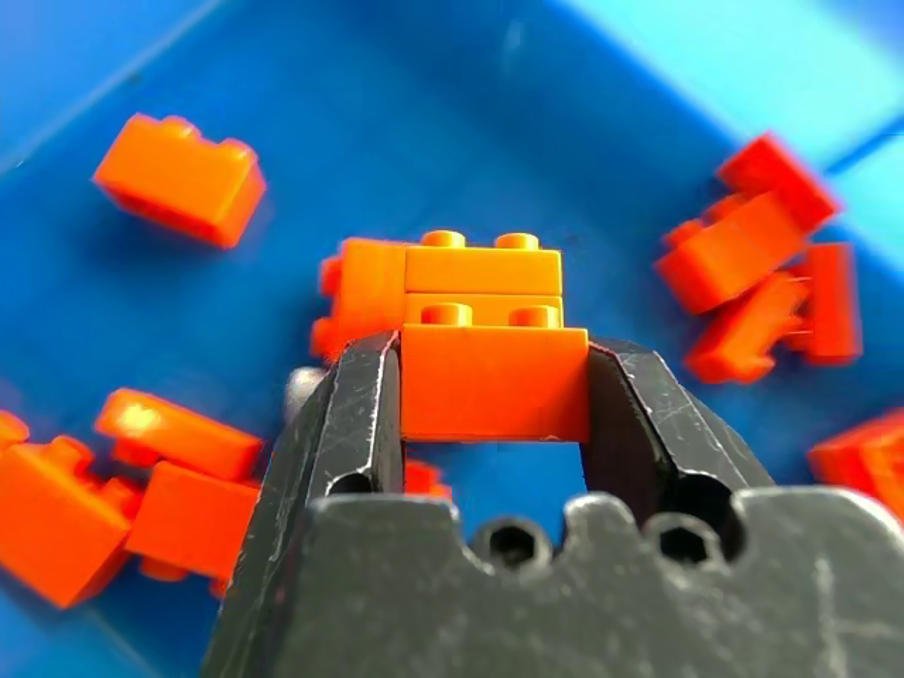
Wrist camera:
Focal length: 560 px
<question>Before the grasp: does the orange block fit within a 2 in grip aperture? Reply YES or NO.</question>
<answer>YES</answer>
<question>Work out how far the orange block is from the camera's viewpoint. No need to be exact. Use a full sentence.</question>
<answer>From the viewpoint of this photo, the orange block is 4 in away.</answer>
